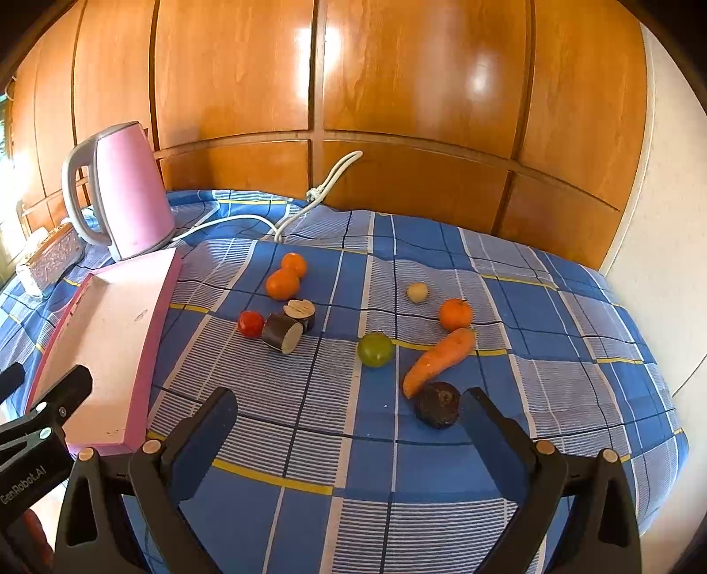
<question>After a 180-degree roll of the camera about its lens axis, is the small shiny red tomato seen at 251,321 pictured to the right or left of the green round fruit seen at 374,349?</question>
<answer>right</answer>
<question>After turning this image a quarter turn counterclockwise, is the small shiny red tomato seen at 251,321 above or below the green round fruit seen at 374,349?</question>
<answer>below</answer>
